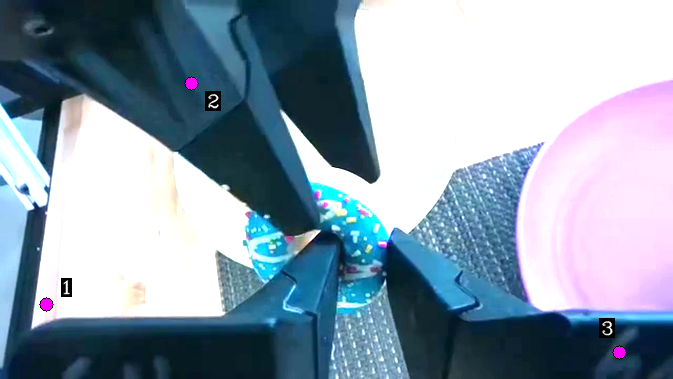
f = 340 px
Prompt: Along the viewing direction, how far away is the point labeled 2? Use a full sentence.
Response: Along the camera's viewing axis, the point labeled 2 is 2.8 inches out.

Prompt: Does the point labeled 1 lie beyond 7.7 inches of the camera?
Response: Yes

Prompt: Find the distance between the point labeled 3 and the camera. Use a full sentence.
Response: The camera is separated from the point labeled 3 by 1.4 inches.

